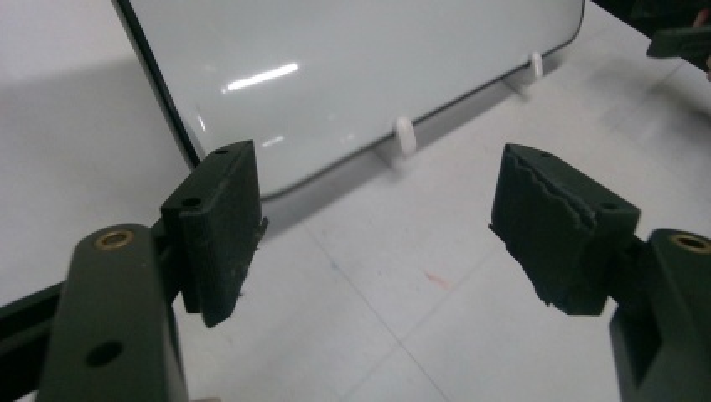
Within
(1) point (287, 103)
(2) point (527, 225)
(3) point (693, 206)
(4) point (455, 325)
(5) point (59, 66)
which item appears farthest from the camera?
(3) point (693, 206)

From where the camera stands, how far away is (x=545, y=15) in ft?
1.003

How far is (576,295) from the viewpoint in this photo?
0.082 m

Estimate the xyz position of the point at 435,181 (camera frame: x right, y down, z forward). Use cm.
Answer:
(5.2, -1.3, 23.9)

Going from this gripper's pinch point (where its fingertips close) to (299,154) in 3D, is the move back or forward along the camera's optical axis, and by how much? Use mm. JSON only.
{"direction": "forward", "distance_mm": 68}

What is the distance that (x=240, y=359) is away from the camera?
15.4cm

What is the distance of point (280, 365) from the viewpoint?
0.513ft

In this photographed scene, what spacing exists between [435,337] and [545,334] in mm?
67

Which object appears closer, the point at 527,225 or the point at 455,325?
the point at 527,225

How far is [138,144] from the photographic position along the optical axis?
0.646 feet

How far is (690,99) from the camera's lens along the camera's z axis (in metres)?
0.412

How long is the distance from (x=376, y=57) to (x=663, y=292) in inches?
6.60

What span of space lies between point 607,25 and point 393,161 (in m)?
0.427

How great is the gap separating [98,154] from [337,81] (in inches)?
5.12

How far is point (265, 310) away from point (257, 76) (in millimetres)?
105

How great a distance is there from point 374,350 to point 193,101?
134 millimetres

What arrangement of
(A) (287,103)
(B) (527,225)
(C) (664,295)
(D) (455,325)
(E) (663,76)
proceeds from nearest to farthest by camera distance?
(C) (664,295) → (B) (527,225) → (A) (287,103) → (D) (455,325) → (E) (663,76)

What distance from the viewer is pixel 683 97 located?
0.410m

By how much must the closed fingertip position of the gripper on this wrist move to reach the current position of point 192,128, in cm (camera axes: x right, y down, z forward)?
(-6.9, -2.4, 3.4)

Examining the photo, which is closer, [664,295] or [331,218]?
[664,295]

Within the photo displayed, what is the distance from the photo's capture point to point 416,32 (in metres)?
0.210

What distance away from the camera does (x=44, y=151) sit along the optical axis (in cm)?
18.1

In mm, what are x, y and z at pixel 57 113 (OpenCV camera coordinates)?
(-160, -48, 194)

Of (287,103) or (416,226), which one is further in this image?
(416,226)

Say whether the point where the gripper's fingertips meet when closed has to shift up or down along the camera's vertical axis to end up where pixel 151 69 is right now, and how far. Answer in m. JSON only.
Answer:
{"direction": "up", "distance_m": 0.042}

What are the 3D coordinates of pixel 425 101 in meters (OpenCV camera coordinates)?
(0.043, -0.062, 0.227)

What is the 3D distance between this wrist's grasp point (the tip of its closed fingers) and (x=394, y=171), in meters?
0.128
